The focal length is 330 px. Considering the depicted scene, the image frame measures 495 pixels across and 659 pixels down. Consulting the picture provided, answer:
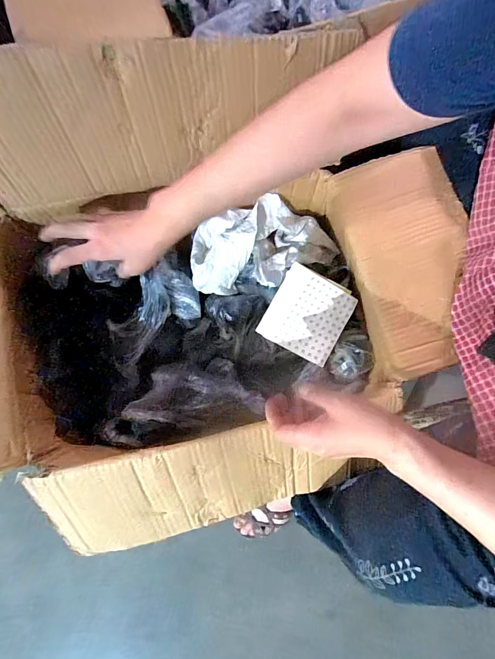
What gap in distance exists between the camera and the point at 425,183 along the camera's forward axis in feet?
1.489

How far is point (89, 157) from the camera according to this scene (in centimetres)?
45.7

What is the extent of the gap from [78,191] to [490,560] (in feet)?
2.126

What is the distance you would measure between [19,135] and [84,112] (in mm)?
82

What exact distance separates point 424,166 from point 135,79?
38.8 centimetres

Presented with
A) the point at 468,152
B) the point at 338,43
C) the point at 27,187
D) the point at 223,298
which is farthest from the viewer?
the point at 223,298

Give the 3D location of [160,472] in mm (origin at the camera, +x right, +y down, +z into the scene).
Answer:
(-103, 173, 423)

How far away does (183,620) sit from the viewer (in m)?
0.771

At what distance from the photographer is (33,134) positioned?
42.3 cm

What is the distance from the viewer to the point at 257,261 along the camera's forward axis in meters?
0.555

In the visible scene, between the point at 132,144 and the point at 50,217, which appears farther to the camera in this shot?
the point at 50,217

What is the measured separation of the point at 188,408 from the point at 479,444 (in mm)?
398

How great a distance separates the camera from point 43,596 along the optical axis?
0.781m

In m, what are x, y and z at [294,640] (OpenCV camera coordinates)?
(0.112, 0.696, 0.759)

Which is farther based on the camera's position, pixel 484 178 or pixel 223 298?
pixel 223 298

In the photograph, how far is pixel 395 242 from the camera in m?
0.464

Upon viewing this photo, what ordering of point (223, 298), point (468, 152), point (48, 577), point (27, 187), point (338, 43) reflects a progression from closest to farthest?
point (338, 43) → point (468, 152) → point (27, 187) → point (223, 298) → point (48, 577)

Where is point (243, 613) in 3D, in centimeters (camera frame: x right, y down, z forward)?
(-0.2, 63.7, 76.9)

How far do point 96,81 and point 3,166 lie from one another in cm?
16.4

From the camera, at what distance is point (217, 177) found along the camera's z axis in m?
0.351

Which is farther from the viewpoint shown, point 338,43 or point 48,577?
point 48,577

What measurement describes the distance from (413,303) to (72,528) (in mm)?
529

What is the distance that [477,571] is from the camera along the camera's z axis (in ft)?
0.966
